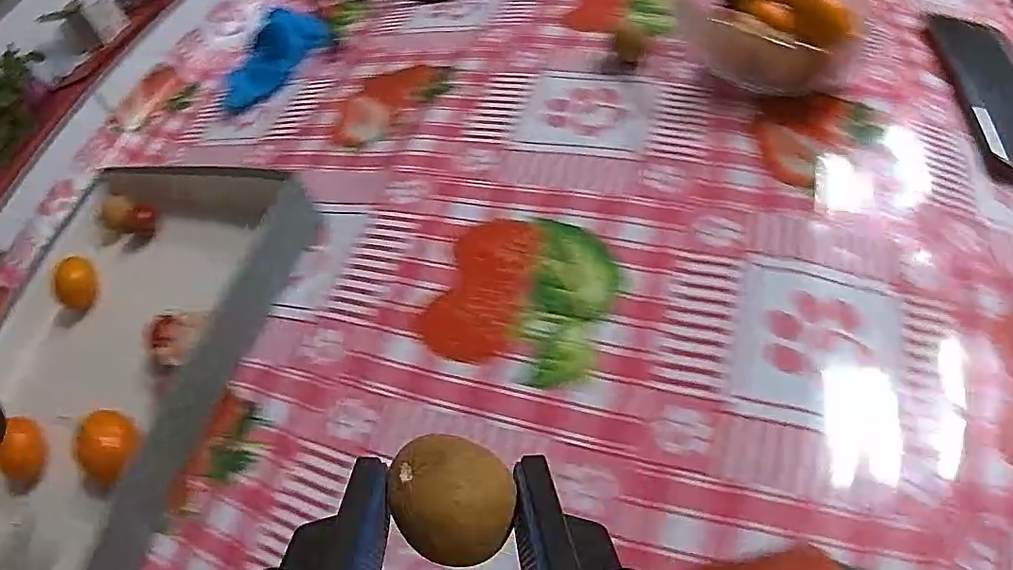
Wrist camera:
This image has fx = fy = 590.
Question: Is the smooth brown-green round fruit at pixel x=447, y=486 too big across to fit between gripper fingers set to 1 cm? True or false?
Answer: true

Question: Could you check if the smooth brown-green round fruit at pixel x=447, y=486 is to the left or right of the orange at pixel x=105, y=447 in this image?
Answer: right

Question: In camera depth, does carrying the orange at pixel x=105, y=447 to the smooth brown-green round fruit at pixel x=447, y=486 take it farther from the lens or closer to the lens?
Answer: closer

